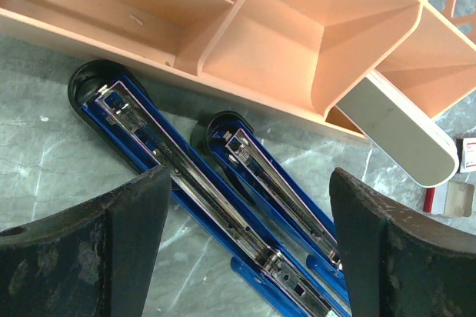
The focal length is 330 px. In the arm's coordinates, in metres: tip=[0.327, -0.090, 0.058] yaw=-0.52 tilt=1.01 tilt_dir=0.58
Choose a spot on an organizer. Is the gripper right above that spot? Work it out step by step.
Organizer: pixel (261, 26)
Where the gripper would land: (211, 164)
Offset right in the image ≈ 0.023 m
Offset up in the image ≈ 0.074 m
Image right, in the arm's axes = (cos(yaw), sin(yaw)) = (cos(-0.52), sin(-0.52)) = (0.868, -0.497)
Image up, in the arm's axes = (-sin(yaw), cos(yaw)) = (0.497, 0.868)
Move = offset right * image right + offset up * image up = 0.023 * (0.868, -0.497) + 0.074 * (0.497, 0.868) = (0.057, 0.053) m
Target = tip + move = (0.327, -0.090) + (0.057, 0.053) = (0.384, -0.037) m
Distance to move = sqrt(0.057^2 + 0.053^2) = 0.078 m
Lined up (within 0.02 m)? 0.078 >= 0.02, so no
